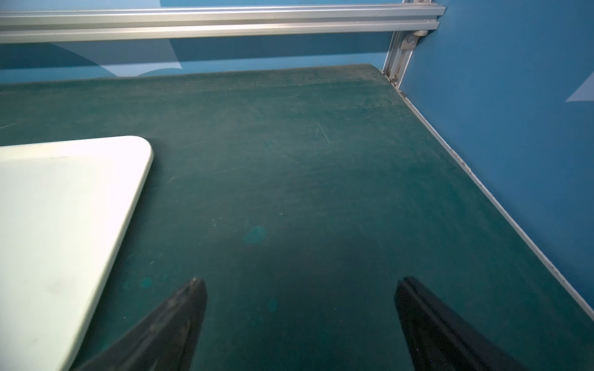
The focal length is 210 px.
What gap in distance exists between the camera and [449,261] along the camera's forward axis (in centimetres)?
18.3

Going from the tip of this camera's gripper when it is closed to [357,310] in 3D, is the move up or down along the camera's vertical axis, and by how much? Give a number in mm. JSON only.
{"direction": "down", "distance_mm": 40}

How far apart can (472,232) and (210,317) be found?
243 millimetres

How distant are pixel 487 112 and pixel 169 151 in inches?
16.19

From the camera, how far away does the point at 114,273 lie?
0.546 ft

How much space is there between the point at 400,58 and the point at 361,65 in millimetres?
73

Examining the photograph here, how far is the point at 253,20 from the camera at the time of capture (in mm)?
318

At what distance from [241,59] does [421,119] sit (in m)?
0.332

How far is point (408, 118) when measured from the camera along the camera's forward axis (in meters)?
0.322

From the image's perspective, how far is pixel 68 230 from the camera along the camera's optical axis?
7.36 inches

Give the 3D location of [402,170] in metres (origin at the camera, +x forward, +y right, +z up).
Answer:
(0.251, 0.130, 0.013)

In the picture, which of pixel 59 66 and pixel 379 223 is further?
pixel 59 66

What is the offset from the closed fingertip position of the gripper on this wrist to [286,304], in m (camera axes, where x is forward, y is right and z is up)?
(0.063, -0.007, -0.037)

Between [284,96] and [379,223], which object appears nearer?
[379,223]

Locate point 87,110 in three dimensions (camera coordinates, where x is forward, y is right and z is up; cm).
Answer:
(31.0, -31.0, 9.9)

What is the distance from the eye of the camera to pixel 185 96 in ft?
1.123

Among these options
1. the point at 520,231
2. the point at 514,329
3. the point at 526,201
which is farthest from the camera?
the point at 526,201

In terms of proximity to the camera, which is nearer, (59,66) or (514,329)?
(514,329)

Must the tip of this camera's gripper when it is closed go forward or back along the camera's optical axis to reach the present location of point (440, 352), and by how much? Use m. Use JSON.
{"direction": "back", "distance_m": 0.023}

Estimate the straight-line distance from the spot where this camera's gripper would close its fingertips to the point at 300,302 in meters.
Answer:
0.074

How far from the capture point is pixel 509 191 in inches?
10.00

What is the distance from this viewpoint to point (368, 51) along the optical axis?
16.64 inches

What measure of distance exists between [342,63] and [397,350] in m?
0.444

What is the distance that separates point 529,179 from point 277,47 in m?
0.408

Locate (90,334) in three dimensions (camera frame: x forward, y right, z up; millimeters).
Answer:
(142, -140, -97)

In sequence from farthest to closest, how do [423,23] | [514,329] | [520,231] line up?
[423,23] → [520,231] → [514,329]

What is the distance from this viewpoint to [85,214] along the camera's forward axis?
0.198 meters
